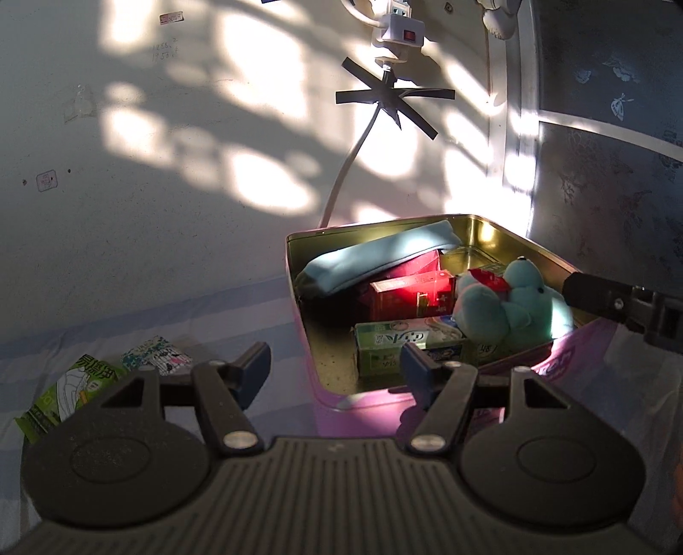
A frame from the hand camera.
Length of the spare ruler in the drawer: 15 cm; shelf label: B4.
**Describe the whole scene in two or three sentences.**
An open tin with a gold inside and a pink outside sits on a striped sheet against a pale wall, filled with small boxes, a soft toy and a pale blue fabric item. Patches of sunlight fall on the wall, where a white plug with a red switch hangs above black tape stuck in a star shape. A black gripper fills the bottom of the view, and green and patterned packets lie to the left.

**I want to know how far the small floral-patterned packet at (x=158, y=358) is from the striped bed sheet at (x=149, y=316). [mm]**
147 mm

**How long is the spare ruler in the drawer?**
15 cm

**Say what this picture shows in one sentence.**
A black gripper is in front of an open tin holding small boxes, a pale blue fabric item and a teal plush toy, with a couple of packets lying on a striped sheet to the left.

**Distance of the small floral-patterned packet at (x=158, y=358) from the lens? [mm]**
264 mm

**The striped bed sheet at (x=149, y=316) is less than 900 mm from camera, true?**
yes

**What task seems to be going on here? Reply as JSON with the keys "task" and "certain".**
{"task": "putting small items into a tin or taking them out", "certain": false}

